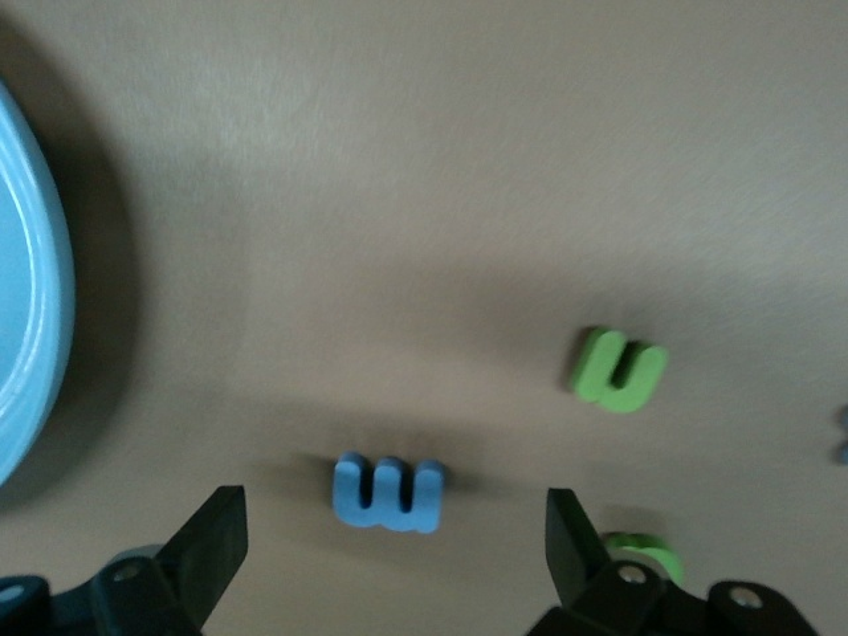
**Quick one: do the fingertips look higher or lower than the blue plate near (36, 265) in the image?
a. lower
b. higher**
a

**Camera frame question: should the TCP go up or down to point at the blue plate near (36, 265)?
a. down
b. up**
b

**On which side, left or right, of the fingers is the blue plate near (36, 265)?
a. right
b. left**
b

